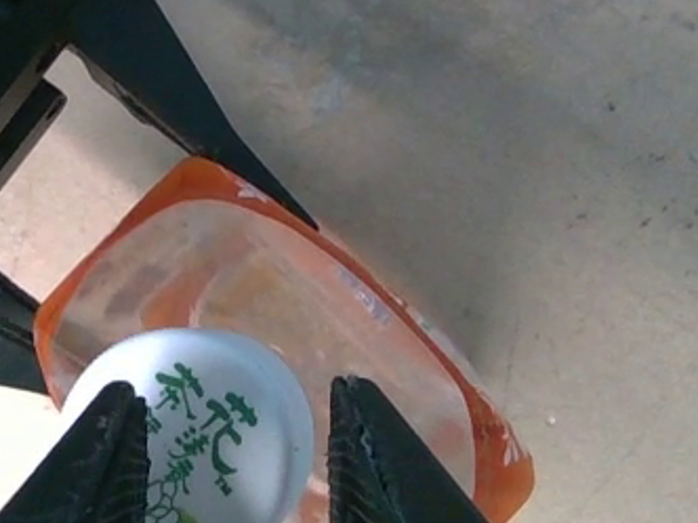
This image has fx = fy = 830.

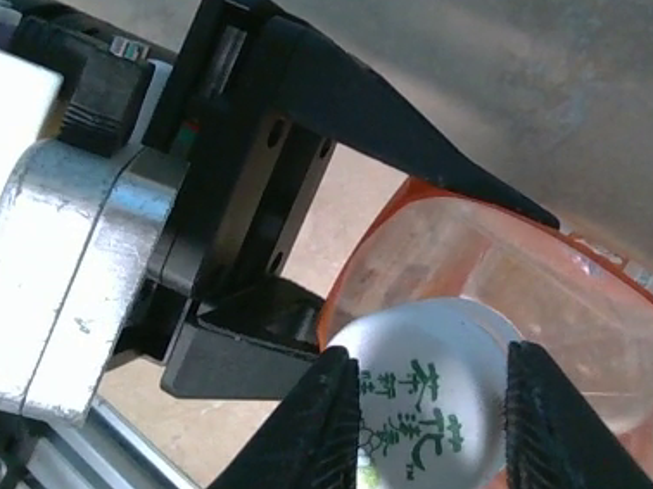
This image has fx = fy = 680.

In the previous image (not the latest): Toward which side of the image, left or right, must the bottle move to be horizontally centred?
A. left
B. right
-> B.
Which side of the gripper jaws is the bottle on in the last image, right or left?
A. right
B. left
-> A.
